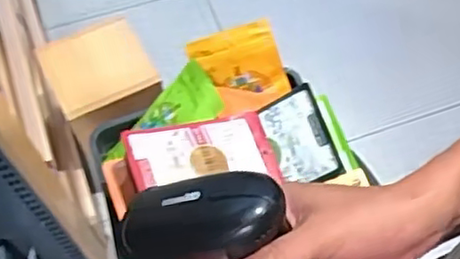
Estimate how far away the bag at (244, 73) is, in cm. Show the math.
Edges: (189, 60), (272, 31)
Real size ≈ 14.8 cm
Apparent size = √((272 − 189)² + (60 − 31)²) = 88 px
Focal length ≈ 640 px
Depth = focal length × real size ÷ apparent size = 640 × 14.8 ÷ 88 = 107.6 cm
